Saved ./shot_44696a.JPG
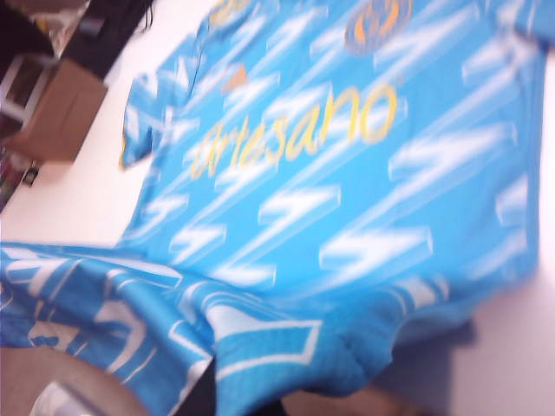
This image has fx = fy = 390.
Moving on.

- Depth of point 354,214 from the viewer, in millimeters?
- 328 millimeters
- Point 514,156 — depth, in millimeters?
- 271 millimeters
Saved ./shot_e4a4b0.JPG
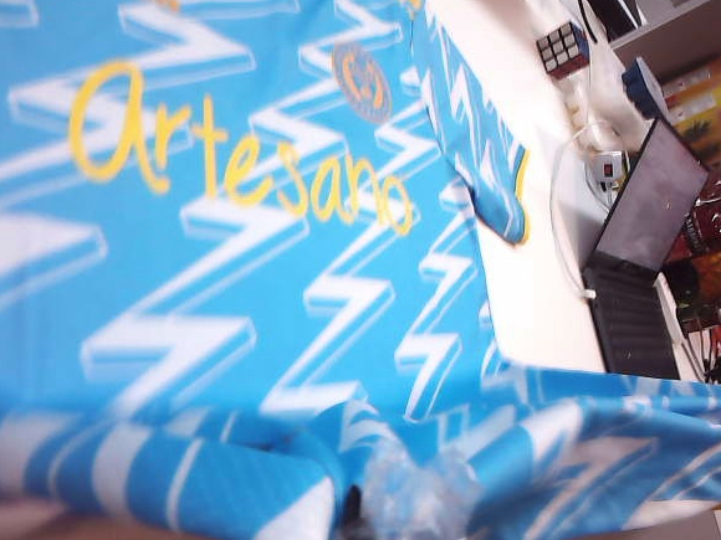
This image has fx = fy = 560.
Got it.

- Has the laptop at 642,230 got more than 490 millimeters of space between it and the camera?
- yes
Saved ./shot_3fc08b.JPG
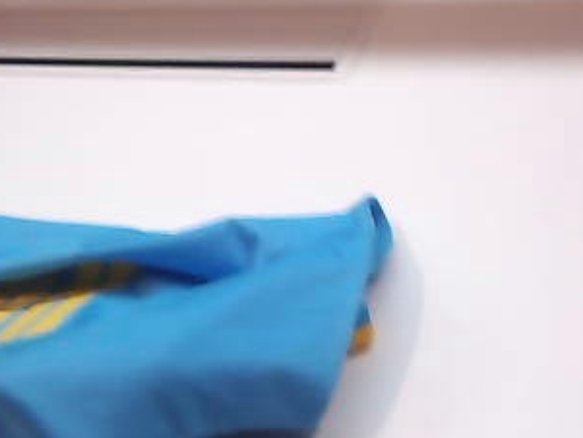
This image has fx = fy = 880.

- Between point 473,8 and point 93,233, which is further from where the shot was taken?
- point 473,8
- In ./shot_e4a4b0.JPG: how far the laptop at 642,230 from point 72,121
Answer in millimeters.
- 751 millimeters
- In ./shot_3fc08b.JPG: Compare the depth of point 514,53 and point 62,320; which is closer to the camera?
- point 62,320
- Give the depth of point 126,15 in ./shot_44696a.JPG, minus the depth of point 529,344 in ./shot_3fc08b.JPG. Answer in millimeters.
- 430 millimeters
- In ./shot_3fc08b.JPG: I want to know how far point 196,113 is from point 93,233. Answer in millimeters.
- 150 millimeters
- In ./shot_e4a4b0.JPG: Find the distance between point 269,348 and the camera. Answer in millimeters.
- 330 millimeters
